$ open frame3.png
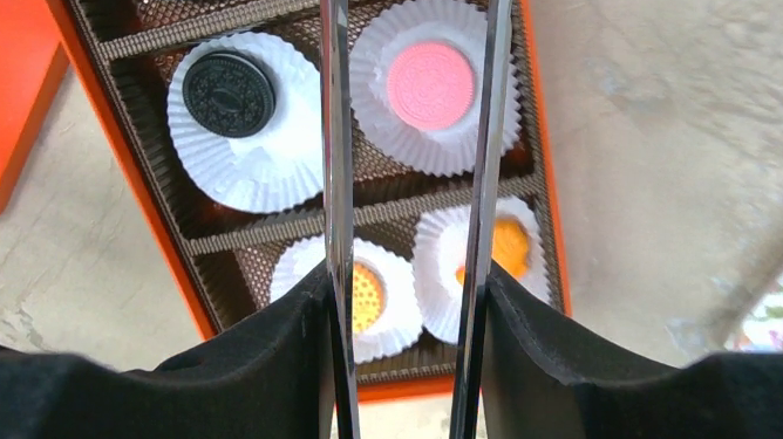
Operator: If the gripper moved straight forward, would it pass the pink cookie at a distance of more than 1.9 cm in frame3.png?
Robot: yes
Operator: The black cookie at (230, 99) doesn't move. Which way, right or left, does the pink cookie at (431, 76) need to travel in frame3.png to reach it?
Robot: left
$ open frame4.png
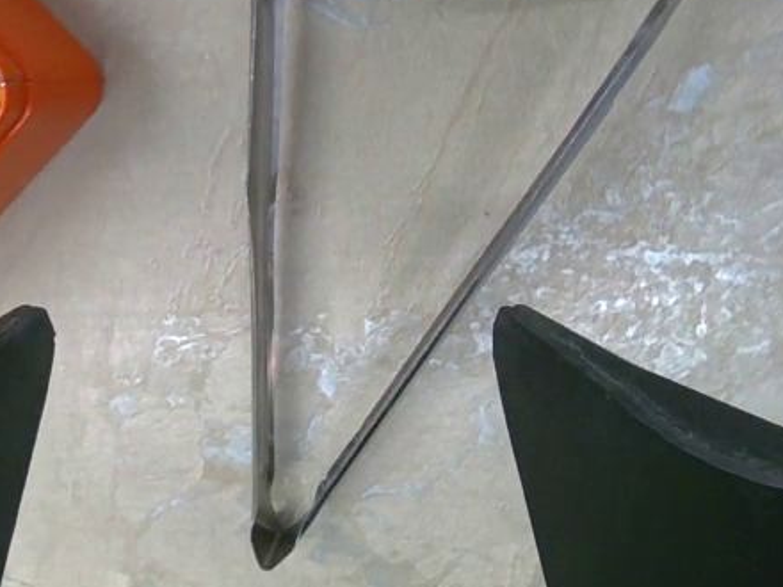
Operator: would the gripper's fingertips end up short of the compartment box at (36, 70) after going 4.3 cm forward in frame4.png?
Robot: yes
